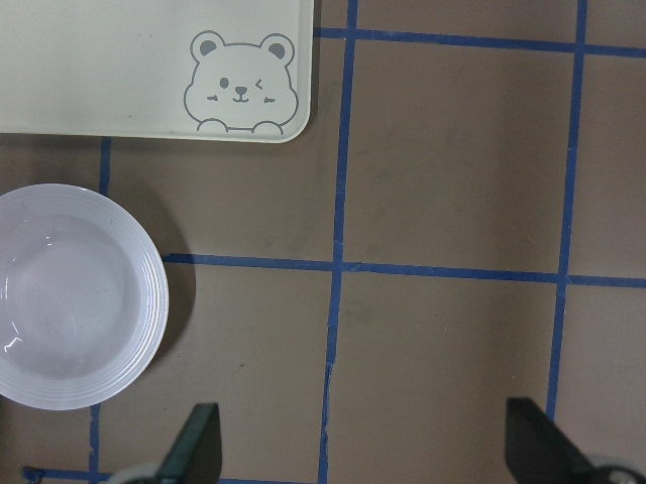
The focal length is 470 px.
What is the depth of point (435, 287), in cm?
49.3
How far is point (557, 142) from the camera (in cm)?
48.6
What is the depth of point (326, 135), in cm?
48.3
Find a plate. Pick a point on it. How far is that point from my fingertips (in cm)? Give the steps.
Where the fingertips would meet: pixel (359, 410), depth ≈ 16.0 cm
Plate: pixel (84, 286), depth ≈ 48.3 cm
Forward = object depth − fingertip depth = 48.3 − 16.0 = 32.3 cm
Right of the fingertips ≈ -26.0 cm
Down from the fingertips ≈ -1.1 cm
Total distance = √(forward² + right² + down²) = √(32.3² + (-26.0)² + (-1.1)²) = 41.5 cm
